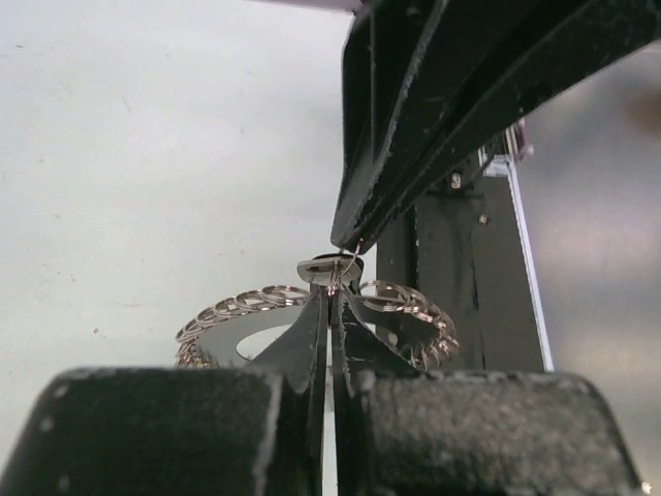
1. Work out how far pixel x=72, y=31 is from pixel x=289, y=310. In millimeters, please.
Around 592 millimetres.
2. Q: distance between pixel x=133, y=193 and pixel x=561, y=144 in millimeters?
Around 529 millimetres.
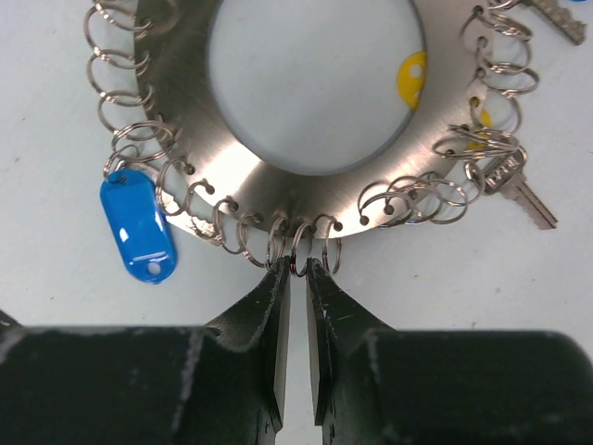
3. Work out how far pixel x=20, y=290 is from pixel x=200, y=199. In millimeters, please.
Around 88 millimetres.
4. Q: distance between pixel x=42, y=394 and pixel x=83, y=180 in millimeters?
Around 142 millimetres.
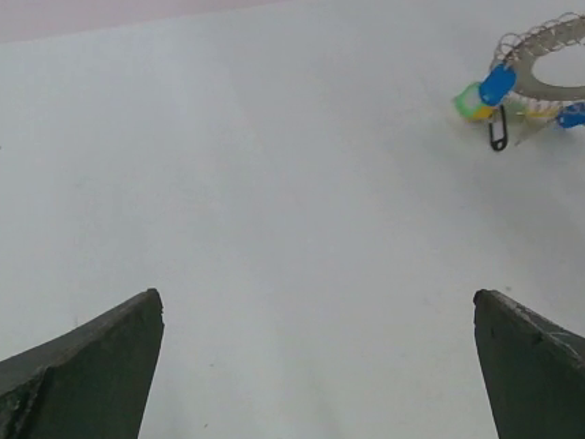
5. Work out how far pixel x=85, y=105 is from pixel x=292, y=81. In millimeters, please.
Around 215 millimetres.
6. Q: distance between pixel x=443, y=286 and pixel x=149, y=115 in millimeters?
Around 335 millimetres.
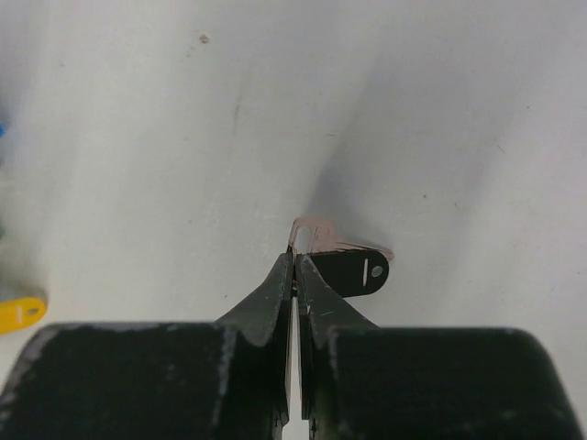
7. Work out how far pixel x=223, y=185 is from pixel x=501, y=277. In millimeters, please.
Around 142 millimetres.
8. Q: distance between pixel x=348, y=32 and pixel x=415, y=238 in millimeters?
Around 101 millimetres.
